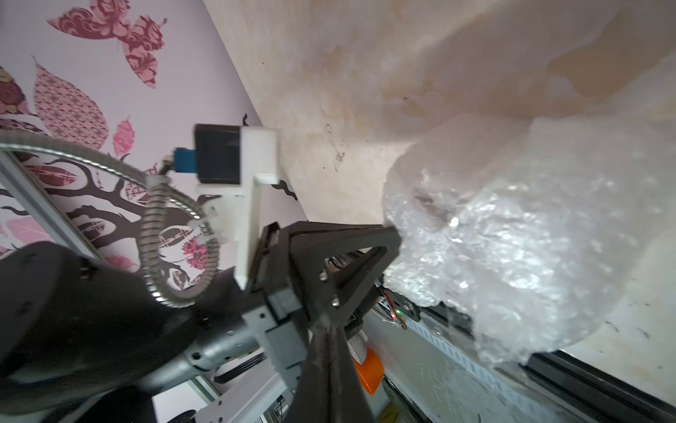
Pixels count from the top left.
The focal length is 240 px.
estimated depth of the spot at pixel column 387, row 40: 198 millimetres
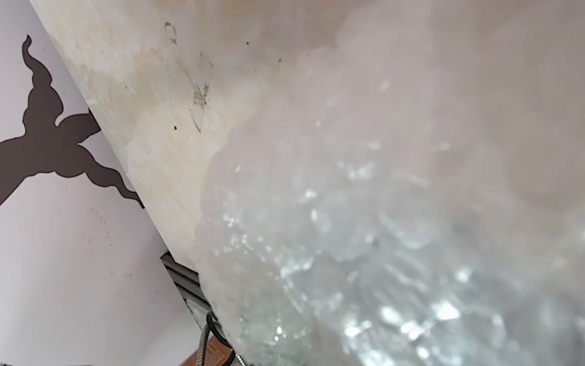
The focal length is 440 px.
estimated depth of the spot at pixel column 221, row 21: 231 millimetres
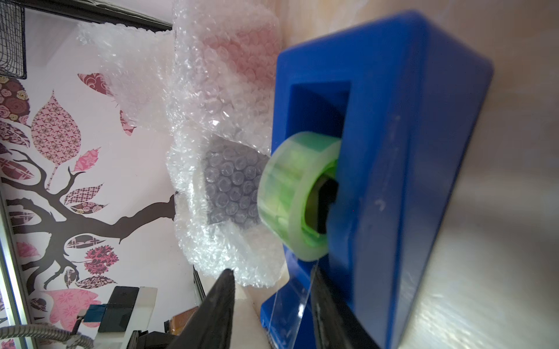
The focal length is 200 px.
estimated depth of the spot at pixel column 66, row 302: 573 millimetres
